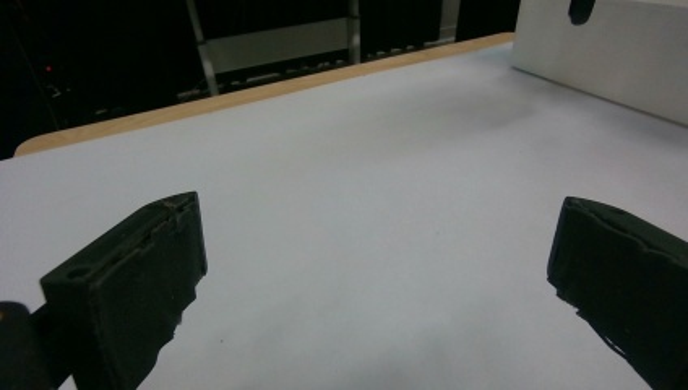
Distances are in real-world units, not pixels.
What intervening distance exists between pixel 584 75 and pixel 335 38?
63.23 inches

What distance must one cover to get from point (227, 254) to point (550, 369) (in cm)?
18.3

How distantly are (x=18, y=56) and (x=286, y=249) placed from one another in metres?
1.281

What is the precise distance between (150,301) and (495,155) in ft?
0.953

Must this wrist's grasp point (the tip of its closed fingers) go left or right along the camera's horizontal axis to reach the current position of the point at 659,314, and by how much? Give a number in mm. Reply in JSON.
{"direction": "right", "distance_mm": 49}

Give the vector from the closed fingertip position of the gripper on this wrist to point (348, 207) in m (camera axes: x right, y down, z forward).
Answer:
(-0.007, 0.001, 0.139)

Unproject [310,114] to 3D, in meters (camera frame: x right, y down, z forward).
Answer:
(-0.035, -0.086, 0.375)

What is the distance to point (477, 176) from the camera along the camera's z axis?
0.277 m

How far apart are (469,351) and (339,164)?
0.575 ft

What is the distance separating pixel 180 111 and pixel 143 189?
0.635 feet

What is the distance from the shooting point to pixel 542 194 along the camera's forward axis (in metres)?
0.257

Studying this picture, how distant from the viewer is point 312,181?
10.99 inches

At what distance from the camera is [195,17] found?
1439mm

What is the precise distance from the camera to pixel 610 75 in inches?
14.12

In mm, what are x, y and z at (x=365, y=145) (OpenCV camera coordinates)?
(20, -45, 320)

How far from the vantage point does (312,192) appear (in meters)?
0.268

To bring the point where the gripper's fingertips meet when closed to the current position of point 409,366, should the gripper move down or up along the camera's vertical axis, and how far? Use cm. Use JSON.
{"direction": "down", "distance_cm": 7.1}

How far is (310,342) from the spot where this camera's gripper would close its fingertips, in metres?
0.092

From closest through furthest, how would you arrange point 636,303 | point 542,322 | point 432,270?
point 636,303 → point 542,322 → point 432,270

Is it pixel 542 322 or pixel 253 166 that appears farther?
pixel 253 166

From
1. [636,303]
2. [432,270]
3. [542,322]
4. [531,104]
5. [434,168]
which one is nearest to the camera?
[636,303]

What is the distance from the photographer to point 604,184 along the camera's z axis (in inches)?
10.38

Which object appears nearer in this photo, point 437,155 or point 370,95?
point 437,155

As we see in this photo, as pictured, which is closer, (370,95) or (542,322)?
(542,322)

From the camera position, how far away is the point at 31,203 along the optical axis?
0.268 metres

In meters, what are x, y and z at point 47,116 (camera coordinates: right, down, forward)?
(-0.954, -0.255, 1.125)

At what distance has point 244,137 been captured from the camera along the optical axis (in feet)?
1.119
